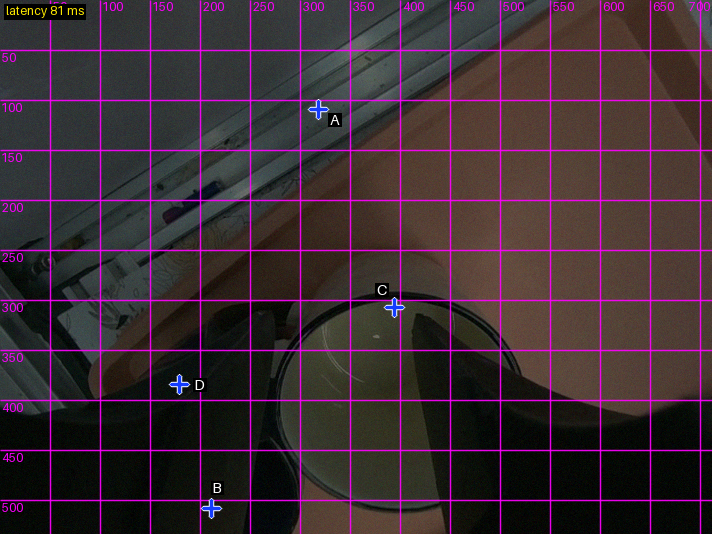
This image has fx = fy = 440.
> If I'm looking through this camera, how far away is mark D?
around 8.4 cm
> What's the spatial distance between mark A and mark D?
around 22.1 cm
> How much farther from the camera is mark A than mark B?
around 18.6 cm
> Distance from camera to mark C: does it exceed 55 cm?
nope
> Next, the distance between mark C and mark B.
around 15.7 cm
